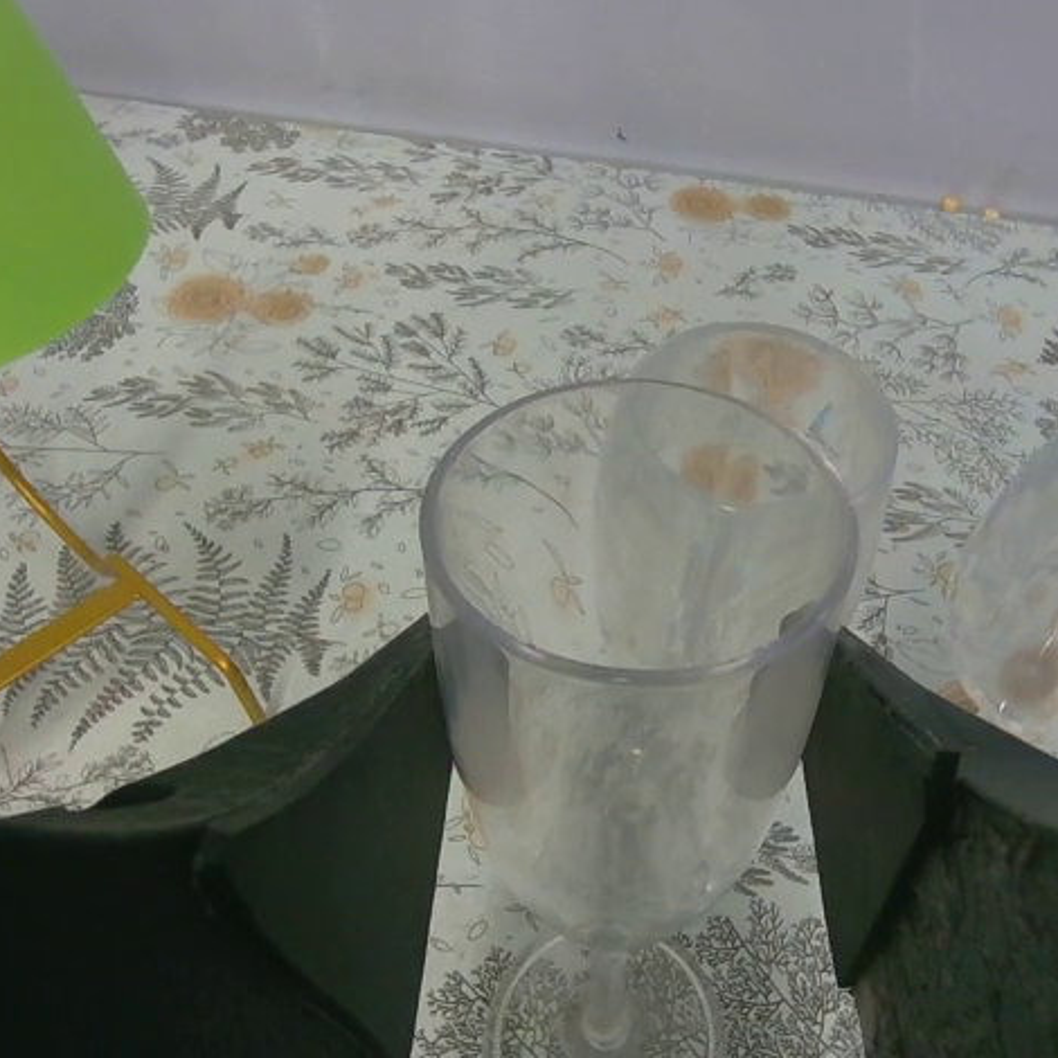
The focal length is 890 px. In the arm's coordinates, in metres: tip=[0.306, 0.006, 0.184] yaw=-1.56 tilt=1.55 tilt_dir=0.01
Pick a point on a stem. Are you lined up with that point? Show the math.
Stem: pixel (608, 1007)
Going straight down, the gripper lands at: (603, 925)
Offset right in the picture ≈ 0.003 m
Offset up in the picture ≈ -0.024 m
Picture right, in the arm's axes = (cos(yaw), sin(yaw)) = (cos(-1.56), sin(-1.56)) = (0.011, -1.000)
Picture up, in the arm's axes = (-sin(yaw), cos(yaw)) = (1.000, 0.011)
Move = offset right · picture right + offset up · picture up = 0.003 · (0.011, -1.000) + (-0.024) · (1.000, 0.011) = (-0.024, -0.003) m
Goal = tip + move = (0.306, 0.006) + (-0.024, -0.003) = (0.282, 0.003) m
Length of the move = √((-0.024)² + (-0.003)²) = 0.024 m
Lined up (within 0.02 m)? 0.024 ≥ 0.02, so no
